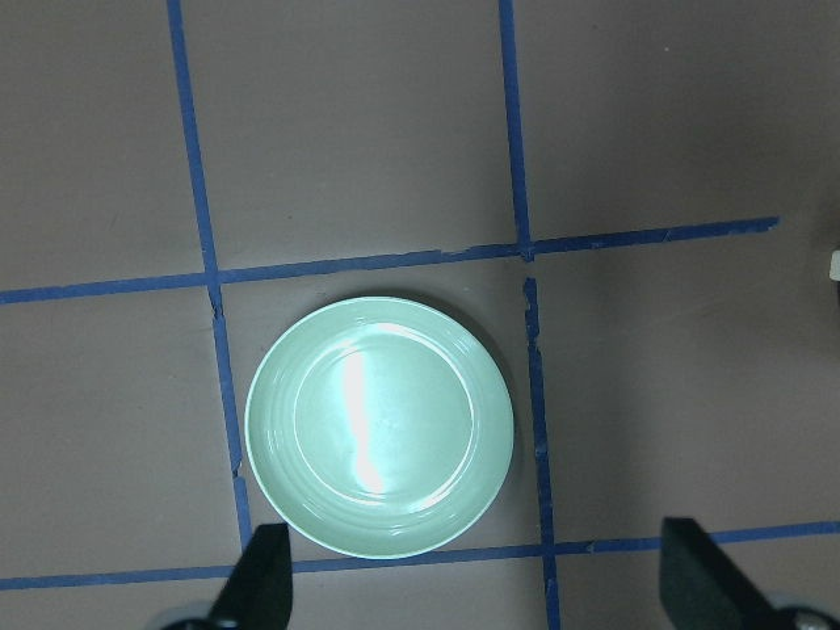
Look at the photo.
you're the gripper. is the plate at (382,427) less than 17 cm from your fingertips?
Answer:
nope
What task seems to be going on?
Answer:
Possibly picking up or placing tableware.
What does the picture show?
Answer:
A pale green round plate sits on a grey surface marked with a grid of blue lines, with dark gripper tips at the bottom edge.
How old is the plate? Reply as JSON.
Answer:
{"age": null, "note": "can't tell from the photo"}
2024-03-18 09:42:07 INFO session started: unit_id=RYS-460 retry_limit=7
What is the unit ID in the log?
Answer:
The unit ID is RYS-460.
